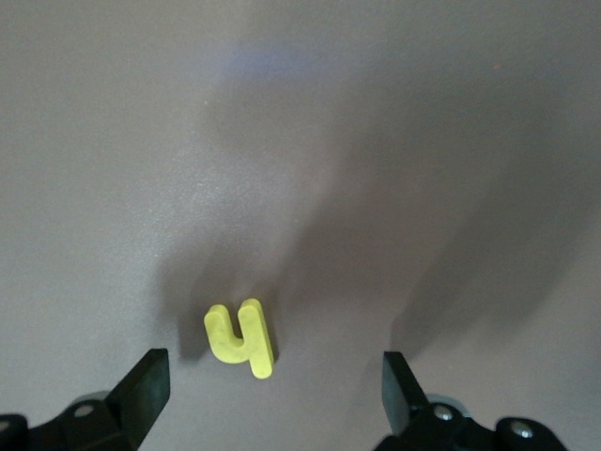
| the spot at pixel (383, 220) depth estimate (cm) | 15 |
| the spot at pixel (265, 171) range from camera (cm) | 14 |
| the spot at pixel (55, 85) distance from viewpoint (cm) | 14 |
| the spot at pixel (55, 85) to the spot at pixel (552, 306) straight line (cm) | 22 |
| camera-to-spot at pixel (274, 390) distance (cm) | 16 |
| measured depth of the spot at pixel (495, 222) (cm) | 15 |
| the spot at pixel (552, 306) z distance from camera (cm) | 15 |
